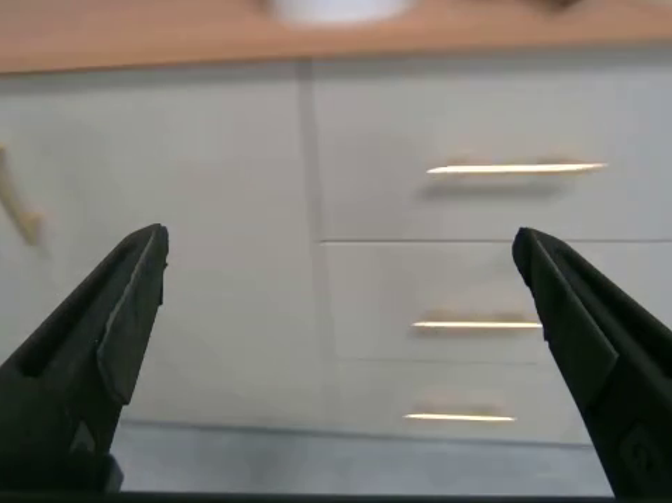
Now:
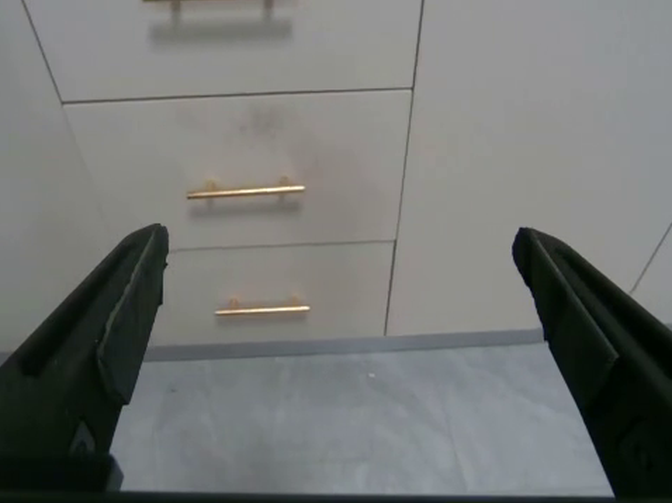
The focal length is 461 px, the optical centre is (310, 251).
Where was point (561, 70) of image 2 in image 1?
out of view
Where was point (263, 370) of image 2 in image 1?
[438, 465]
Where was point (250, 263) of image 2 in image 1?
[457, 377]
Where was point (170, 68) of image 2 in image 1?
[440, 224]
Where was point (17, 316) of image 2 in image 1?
[218, 404]
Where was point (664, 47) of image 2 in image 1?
out of view
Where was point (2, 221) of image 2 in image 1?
[237, 332]
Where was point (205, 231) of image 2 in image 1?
[423, 349]
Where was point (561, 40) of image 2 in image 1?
out of view
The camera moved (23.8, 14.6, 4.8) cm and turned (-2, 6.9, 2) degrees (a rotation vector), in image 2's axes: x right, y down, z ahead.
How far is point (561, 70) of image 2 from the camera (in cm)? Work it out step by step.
Same point in image 1: out of view, so can't triangulate
Depth: about 52.2 cm
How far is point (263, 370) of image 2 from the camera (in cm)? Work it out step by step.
Same point in image 1: (438, 465)
Lens distortion: small
Without the rotation = (438, 465) rotated by (2, -6.9, -2) degrees = (385, 437)
Disparity in x = 385 - 263 = 122 px
Pixels from centre = 385 - 310 = 75 px
Depth = (focal length * move right - pixels from centre * move ahead) / disparity = (461 * 23.8 - 75 * 4.8) / 122 = (10971.8 - 360) / 122 = 10611.8 / 122 = 87.0 cm
